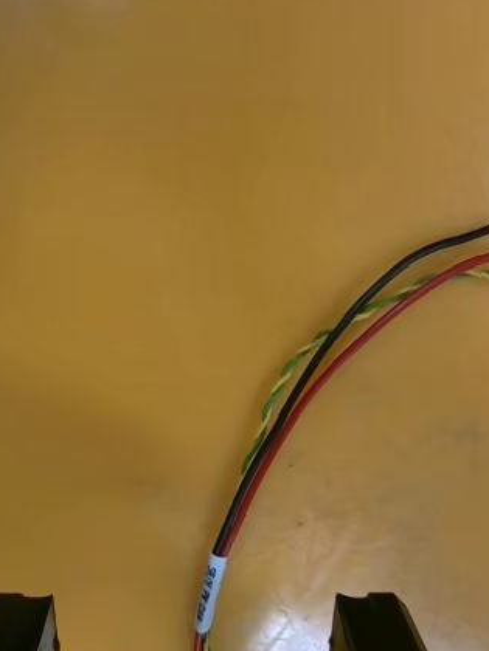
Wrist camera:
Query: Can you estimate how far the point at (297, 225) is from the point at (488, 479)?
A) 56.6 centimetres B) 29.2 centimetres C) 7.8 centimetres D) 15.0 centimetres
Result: C
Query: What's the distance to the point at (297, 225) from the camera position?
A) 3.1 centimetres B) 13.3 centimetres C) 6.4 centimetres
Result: B
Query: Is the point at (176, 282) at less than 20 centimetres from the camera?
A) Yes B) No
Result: A
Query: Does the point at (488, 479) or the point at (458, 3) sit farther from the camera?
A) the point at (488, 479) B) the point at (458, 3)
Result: A
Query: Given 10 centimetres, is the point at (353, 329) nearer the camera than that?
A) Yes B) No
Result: B
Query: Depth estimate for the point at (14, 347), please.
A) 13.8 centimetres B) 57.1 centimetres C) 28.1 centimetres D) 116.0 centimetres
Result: A
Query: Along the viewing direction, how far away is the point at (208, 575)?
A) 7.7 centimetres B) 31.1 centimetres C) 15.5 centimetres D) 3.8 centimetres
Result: C
